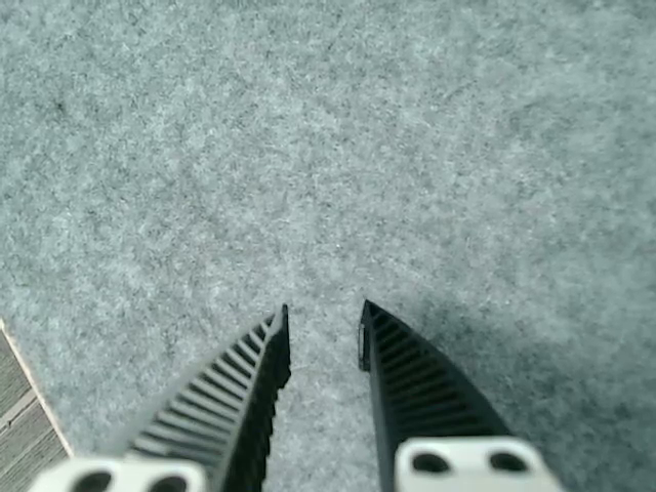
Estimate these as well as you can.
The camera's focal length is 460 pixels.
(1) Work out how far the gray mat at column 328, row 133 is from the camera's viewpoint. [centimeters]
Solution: 16.6
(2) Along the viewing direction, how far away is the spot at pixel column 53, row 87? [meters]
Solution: 0.204
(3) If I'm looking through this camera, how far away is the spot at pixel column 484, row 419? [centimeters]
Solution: 8.4
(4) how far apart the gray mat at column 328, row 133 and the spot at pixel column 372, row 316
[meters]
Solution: 0.074
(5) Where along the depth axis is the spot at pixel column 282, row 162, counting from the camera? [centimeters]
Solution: 16.9
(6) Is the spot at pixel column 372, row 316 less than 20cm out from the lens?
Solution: Yes.
